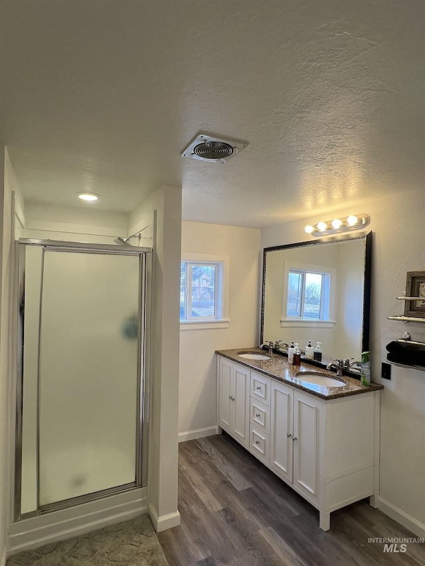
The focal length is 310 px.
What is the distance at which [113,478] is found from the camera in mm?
2193

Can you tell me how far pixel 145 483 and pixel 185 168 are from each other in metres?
2.21

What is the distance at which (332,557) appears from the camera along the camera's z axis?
6.05ft

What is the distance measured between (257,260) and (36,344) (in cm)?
251

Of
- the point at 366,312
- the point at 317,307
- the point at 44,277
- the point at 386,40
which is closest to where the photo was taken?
the point at 386,40

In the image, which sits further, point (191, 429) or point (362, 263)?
point (191, 429)

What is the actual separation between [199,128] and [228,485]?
2.65 meters

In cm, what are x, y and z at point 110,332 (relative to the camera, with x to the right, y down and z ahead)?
(-74, 36, 221)

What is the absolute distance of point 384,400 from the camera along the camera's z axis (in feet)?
7.42

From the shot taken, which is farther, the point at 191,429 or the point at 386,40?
the point at 191,429

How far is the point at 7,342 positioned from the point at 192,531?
1710 mm

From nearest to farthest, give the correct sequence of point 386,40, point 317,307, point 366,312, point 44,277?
point 386,40 → point 44,277 → point 366,312 → point 317,307

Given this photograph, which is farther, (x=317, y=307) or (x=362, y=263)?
(x=317, y=307)

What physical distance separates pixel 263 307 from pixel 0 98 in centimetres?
301

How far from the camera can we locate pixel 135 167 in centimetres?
178

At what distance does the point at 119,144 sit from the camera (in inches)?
58.1

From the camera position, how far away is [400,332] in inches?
85.7

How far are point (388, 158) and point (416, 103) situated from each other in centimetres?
52

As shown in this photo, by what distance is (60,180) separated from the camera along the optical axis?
6.70ft

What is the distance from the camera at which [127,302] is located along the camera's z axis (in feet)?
7.41

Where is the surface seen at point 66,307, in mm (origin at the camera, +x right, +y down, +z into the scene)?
(-997, 167, 2078)

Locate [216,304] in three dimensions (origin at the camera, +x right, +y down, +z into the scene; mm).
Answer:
(50, 252, 3508)

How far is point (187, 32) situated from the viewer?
0.81m
